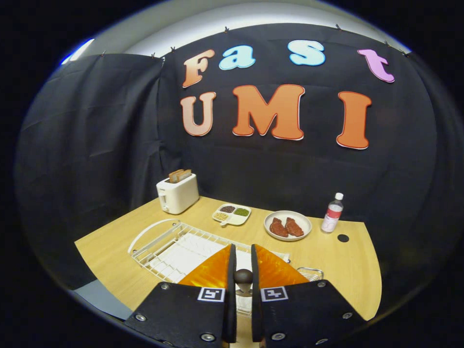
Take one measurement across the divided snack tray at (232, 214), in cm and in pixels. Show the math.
Real size ≈ 16.4 cm
Edge pixels: (212, 214), (250, 214)
Size in the image = 250 - 212 = 38 px
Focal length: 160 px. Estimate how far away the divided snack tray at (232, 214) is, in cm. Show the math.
Distance = focal length × real size / size in the image = 160 × 16.4 / 38 = 69.1 cm
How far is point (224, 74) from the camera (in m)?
0.65
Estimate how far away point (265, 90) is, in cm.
60.0
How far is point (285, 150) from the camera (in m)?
0.68
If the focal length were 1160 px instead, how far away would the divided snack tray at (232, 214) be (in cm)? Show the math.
Distance = focal length × real size / size in the image = 1160 × 16.4 / 38 = 500.6 cm
